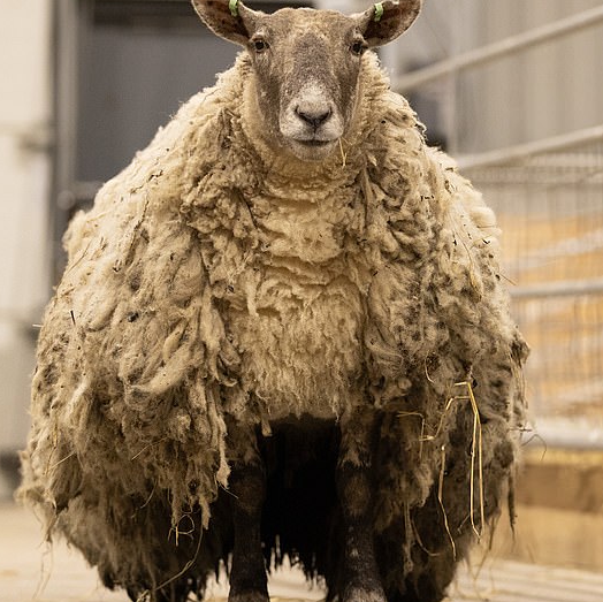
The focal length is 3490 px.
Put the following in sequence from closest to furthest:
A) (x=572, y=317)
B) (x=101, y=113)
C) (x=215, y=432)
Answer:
1. (x=215, y=432)
2. (x=572, y=317)
3. (x=101, y=113)

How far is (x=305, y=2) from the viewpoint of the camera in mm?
28609

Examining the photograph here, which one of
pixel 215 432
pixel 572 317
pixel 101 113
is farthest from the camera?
pixel 101 113

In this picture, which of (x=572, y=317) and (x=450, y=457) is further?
(x=572, y=317)

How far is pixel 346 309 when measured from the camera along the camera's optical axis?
9759 millimetres

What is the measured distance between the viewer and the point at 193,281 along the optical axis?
31.8 ft

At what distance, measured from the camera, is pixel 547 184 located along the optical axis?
16537 millimetres

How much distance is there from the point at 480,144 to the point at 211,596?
26.4 ft

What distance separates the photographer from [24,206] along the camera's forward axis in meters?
27.7

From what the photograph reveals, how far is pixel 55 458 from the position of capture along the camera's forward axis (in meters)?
10.3

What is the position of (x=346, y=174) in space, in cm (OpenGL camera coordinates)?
(13, 36, -987)

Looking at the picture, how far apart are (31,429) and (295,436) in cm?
105

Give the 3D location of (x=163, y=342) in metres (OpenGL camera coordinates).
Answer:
(-0.38, -0.11, -9.60)

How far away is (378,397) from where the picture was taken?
9775mm

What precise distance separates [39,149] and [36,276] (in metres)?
1.09

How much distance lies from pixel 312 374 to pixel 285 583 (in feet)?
13.1

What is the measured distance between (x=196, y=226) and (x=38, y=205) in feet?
59.3

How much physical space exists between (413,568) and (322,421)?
84 centimetres

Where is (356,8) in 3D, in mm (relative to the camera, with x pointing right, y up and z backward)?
(286, 1531, -18298)

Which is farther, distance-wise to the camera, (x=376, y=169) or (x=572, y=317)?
(x=572, y=317)

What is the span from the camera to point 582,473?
14.5 meters

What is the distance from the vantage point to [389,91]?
10360 mm
